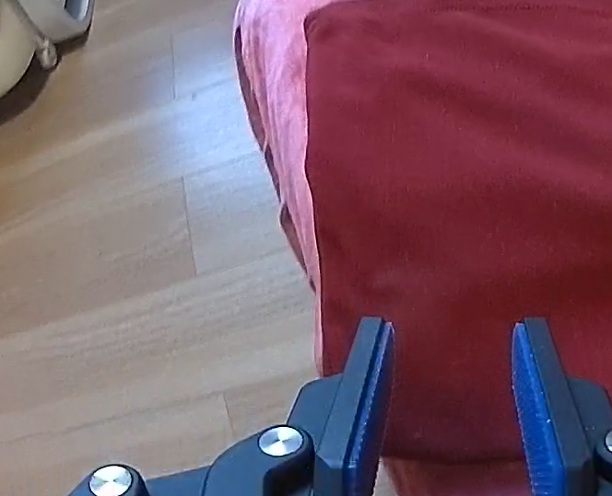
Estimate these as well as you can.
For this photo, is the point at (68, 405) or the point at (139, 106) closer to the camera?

point at (68, 405)

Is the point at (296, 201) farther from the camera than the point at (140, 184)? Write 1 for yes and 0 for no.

0

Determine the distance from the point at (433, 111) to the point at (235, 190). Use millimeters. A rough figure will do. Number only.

666

